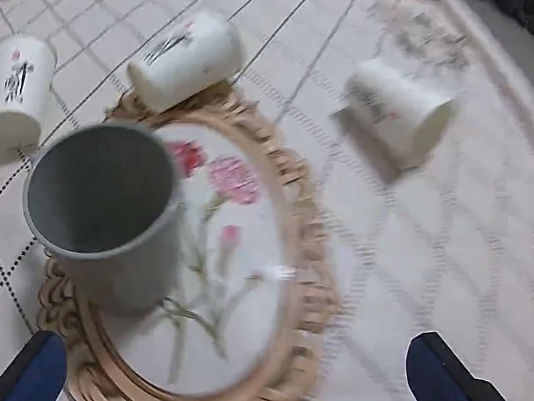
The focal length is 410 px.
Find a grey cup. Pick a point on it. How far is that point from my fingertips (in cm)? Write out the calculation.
Where the fingertips would meet: at (239, 331), depth ≈ 12.9 cm
Grey cup: at (102, 195), depth ≈ 24.0 cm
Ahead = object depth − fingertip depth = 24.0 − 12.9 = 11.1 cm
Right of the fingertips ≈ -8.1 cm
Down from the fingertips ≈ -5.0 cm
Total distance = √(ahead² + right² + down²) = √(11.1² + (-8.1)² + (-5.0)²) = 14.6 cm
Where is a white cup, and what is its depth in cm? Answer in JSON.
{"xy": [21, 65], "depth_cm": 30.4}
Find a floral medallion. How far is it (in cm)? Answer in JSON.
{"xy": [195, 389], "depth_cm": 24.5}
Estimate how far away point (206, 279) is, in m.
0.285
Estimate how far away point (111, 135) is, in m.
0.220
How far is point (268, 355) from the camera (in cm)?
26.0
